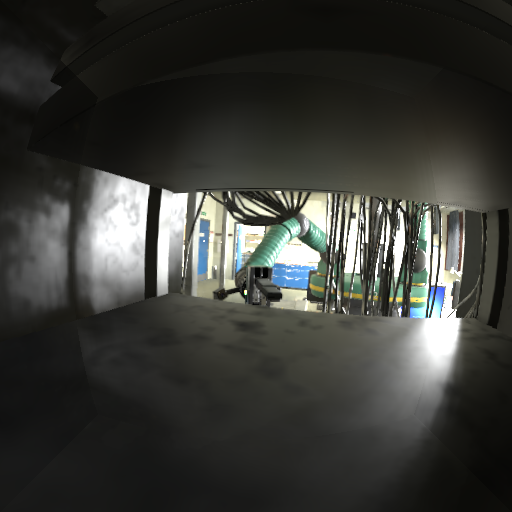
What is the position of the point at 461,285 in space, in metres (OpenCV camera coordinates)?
(0.478, 0.069, 0.393)

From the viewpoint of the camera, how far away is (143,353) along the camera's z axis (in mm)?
150

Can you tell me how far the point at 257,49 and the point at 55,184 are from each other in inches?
12.35

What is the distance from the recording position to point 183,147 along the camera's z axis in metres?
0.158

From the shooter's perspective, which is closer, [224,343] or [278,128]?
[278,128]

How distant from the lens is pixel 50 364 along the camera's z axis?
0.331ft

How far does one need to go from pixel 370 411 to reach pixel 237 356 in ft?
0.336

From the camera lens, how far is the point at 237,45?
63 millimetres

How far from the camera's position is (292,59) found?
6.4cm

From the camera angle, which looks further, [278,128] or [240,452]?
[278,128]

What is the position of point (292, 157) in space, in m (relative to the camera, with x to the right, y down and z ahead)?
(0.029, -0.078, 0.172)

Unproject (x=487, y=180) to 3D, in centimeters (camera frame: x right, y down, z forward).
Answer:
(19.8, -6.5, 12.2)

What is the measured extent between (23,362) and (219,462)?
144 millimetres

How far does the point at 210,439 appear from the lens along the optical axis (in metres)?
0.079

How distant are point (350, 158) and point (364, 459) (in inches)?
7.37

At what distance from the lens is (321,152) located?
15.5cm

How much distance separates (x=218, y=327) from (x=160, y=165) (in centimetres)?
16.8

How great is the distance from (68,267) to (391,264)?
1.626 feet

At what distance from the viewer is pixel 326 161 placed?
6.79 inches

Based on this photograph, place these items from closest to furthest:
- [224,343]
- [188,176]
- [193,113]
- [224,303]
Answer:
[193,113]
[224,343]
[188,176]
[224,303]

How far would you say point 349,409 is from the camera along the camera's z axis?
101mm

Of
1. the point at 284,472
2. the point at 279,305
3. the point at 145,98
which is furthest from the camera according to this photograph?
the point at 279,305

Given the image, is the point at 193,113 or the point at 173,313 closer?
the point at 193,113
